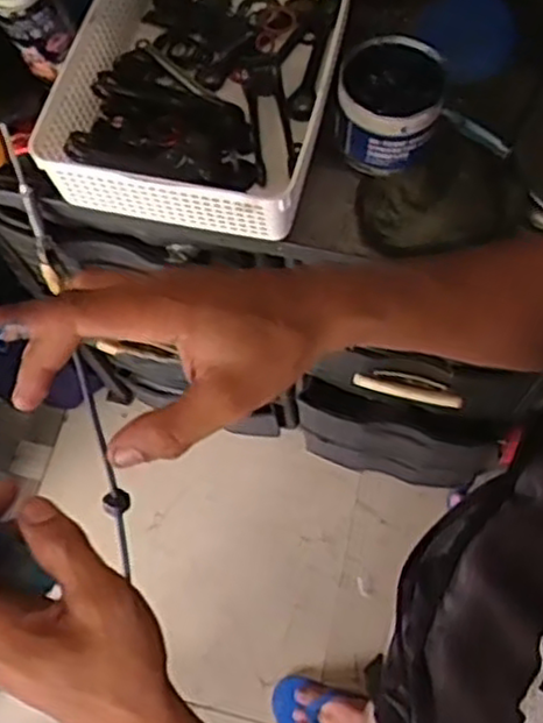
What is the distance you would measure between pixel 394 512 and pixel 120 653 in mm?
1176

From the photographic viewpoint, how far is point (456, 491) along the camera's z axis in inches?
58.13

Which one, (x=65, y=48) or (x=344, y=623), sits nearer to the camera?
(x=65, y=48)

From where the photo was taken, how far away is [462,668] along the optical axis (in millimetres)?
441

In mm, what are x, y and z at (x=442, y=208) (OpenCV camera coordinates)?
(162, -145, 736)

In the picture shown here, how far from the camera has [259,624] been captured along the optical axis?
58.61 inches

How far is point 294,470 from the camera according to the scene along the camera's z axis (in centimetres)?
155.9

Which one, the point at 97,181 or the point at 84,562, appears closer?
the point at 84,562

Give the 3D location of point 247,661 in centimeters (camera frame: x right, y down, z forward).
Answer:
(-4.1, 52.2, 146.8)

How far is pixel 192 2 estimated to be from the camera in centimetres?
82.6

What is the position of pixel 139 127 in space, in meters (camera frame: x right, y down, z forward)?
(-0.134, -0.237, 0.780)

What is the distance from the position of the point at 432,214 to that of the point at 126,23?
1.258ft

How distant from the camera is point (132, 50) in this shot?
0.810 meters

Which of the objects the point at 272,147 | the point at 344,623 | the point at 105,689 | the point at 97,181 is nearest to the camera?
the point at 105,689

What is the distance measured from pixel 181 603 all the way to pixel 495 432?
695 millimetres

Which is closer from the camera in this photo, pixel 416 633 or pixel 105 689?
pixel 105 689

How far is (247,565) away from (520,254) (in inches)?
46.52

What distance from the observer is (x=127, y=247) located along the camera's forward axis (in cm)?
84.1

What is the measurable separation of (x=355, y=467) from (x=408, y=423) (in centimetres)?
36.4

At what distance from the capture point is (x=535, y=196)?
0.753m

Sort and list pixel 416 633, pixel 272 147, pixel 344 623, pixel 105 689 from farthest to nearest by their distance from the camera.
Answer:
pixel 344 623 → pixel 272 147 → pixel 416 633 → pixel 105 689

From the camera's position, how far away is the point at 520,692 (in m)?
0.335

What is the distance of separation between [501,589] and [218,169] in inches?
18.25
